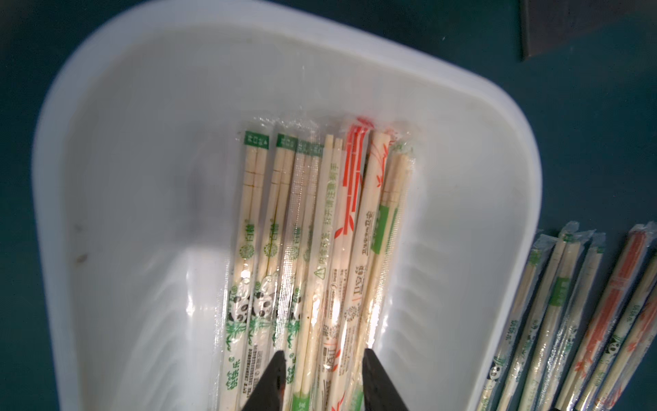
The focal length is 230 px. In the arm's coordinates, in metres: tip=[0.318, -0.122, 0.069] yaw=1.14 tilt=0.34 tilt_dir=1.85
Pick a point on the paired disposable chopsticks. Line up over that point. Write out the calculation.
Paired disposable chopsticks: pixel (320, 232)
Going straight down, the gripper lands at: (306, 287)
Offset right in the picture ≈ 0.009 m
Offset up in the picture ≈ 0.031 m
Picture right, in the arm's axes = (cos(yaw), sin(yaw)) = (cos(1.14), sin(1.14)) = (0.418, 0.909)
Picture up, in the arm's axes = (-sin(yaw), cos(yaw)) = (-0.909, 0.418)
Move = offset right × picture right + offset up × picture up = 0.009 × (0.418, 0.909) + 0.031 × (-0.909, 0.418) = (-0.024, 0.021) m
Target = tip + move = (0.318, -0.122) + (-0.024, 0.021) = (0.294, -0.101) m
Length of the move = √((-0.024)² + 0.021²) = 0.032 m
Lined up before the move (within 0.02 m)? 0.032 ≥ 0.02, so no
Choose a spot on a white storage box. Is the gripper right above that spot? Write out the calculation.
White storage box: pixel (516, 149)
Going straight down, the gripper lands at: (306, 287)
Offset right in the picture ≈ 0.072 m
Offset up in the picture ≈ 0.073 m
Picture right, in the arm's axes = (cos(yaw), sin(yaw)) = (cos(1.14), sin(1.14)) = (0.418, 0.909)
Picture up, in the arm's axes = (-sin(yaw), cos(yaw)) = (-0.909, 0.418)
Move = offset right × picture right + offset up × picture up = 0.072 × (0.418, 0.909) + 0.073 × (-0.909, 0.418) = (-0.036, 0.096) m
Target = tip + move = (0.318, -0.122) + (-0.036, 0.096) = (0.282, -0.026) m
Length of the move = √((-0.036)² + 0.096²) = 0.103 m
Lined up (within 0.02 m)? 0.103 ≥ 0.02, so no
